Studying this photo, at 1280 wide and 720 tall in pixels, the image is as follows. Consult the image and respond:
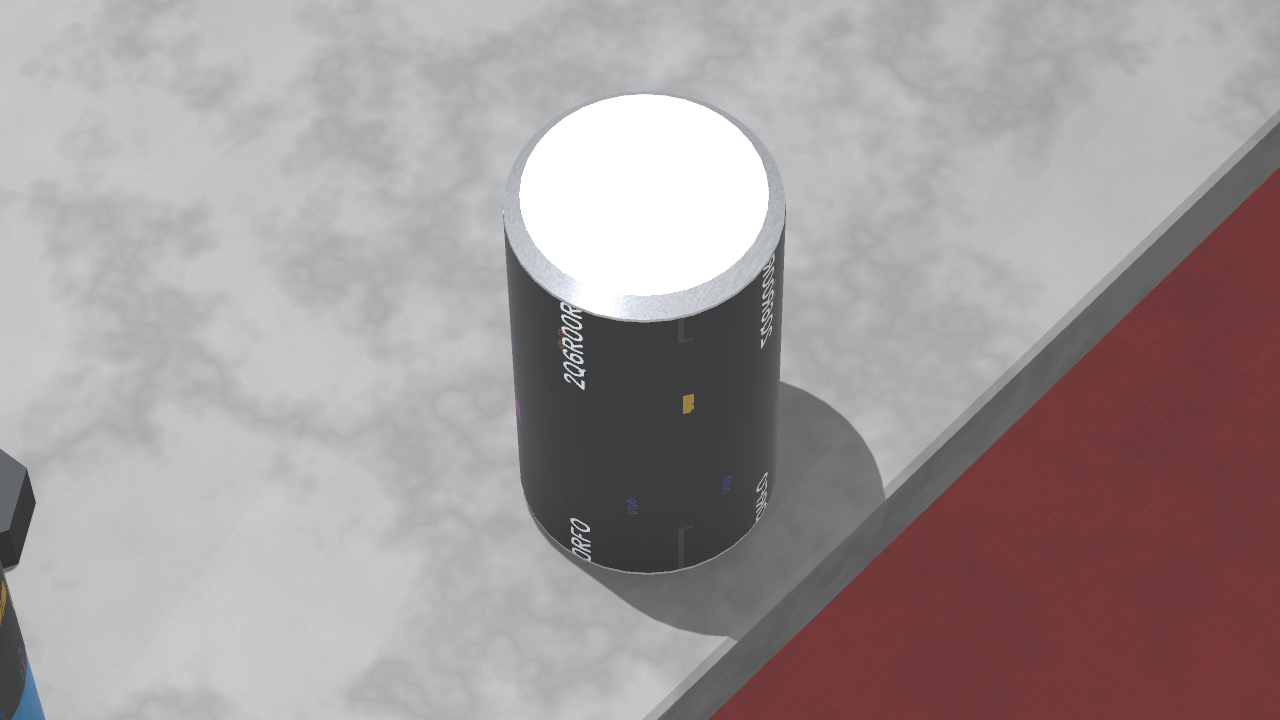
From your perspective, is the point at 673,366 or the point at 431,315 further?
the point at 431,315

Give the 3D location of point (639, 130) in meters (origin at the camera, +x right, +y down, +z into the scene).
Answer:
(0.000, -0.054, 0.917)

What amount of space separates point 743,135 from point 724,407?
6.6 cm

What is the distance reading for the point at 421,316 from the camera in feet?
3.40

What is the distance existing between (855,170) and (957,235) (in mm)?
35

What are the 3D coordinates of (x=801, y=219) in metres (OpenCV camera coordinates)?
(0.044, -0.038, 1.053)

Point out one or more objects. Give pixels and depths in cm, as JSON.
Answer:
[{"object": "can", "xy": [646, 328], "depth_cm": 89.5}]

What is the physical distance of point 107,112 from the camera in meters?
1.07

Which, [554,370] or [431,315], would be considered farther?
[431,315]

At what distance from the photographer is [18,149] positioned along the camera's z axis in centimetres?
106.9

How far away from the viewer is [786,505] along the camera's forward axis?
39.48 inches

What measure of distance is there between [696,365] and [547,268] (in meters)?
0.04

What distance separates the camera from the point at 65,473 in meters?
1.01

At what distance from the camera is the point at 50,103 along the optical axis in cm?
107.7

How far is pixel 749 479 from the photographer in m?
0.97

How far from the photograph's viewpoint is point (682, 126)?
91.8cm

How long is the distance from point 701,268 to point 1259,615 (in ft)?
3.67
